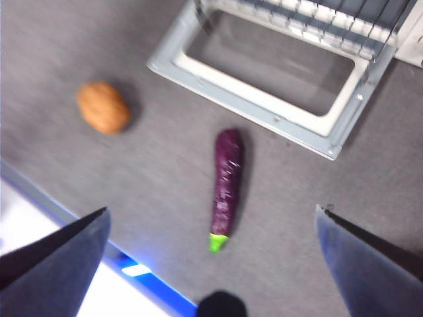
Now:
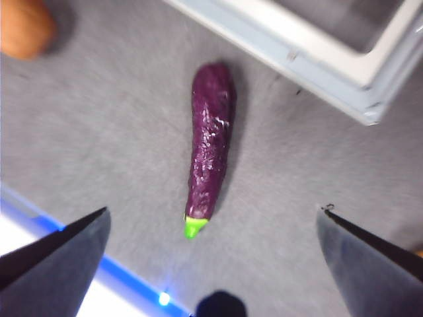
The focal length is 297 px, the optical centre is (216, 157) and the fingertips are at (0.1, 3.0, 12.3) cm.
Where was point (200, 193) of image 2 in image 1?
[220, 214]
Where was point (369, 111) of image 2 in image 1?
[330, 151]
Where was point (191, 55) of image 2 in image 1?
[215, 126]
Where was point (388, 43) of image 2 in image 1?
[338, 109]
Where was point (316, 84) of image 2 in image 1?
[295, 136]
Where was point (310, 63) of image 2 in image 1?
[289, 124]
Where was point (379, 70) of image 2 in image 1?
[333, 125]
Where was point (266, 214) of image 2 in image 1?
[271, 234]
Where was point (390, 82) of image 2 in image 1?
[342, 132]
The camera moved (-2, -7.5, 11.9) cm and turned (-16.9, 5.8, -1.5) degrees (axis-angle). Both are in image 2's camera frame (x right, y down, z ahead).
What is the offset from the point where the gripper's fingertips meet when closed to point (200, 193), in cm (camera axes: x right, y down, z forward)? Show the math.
In image 1: (220, 214)
Lens distortion: small
Without the rotation = (220, 214) rotated by (16.9, -5.8, 1.5) degrees = (189, 125)
Shift in y = 125 − 193 = -68 px
Pixels from centre = 125 − 157 = -32 px
Depth = (focal length × move down − pixels from centre × move ahead) / shift = (297 × (-7.5) − (-32) × 11.9) / (-68) = (-2227.5 − (-380.8)) / (-68) = -1846.7 / (-68) = 27.2 cm
Right of the camera = (x − centre x) × depth / focal length = (200 − 216) × 27.2 / 297 = -1.5 cm
Down from the camera = (y − centre y) × depth / focal length = (193 − 157) × 27.2 / 297 = 3.3 cm
Offset = (right, down, depth) − fingertips = (-1.5, 3.3, 27.2) − (0.1, 3.0, 12.3) = (-1.6, 0.3, 14.9) cm
Would the fingertips close on that exact spot? no
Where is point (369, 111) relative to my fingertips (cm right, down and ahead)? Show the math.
In image 1: (330, 151)
Lens distortion: small
Without the rotation = (330, 151) rotated by (16.9, -5.8, 1.5) degrees = (302, 65)
Shift in x = 302 − 369 = -67 px
Pixels from centre = 302 − 216 = 86 px
Depth = (focal length × move right − pixels from centre × move ahead) / shift = (297 × (-2) − 86 × 11.9) / (-67) = (-594 − 1023.4) / (-67) = -1617.4 / (-67) = 24.1 cm
Right of the camera ≈ 12.3 cm
Down from the camera ≈ -3.7 cm
Offset = (right, down, depth) − fingertips = (12.3, -3.7, 24.1) − (0.1, 3.0, 12.3) = (12.2, -6.7, 11.8) cm
Would the fingertips close on that exact spot? no
